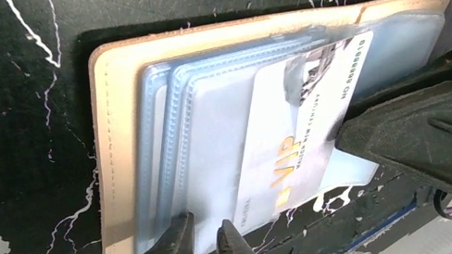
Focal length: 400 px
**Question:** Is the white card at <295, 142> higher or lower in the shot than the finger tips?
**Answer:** In the shot, the white card at <295, 142> appears higher than the finger tips.

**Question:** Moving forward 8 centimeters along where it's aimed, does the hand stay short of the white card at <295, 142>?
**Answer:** no

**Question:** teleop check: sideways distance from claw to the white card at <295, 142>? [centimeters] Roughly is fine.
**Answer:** Looks like 4 centimeters to the right.

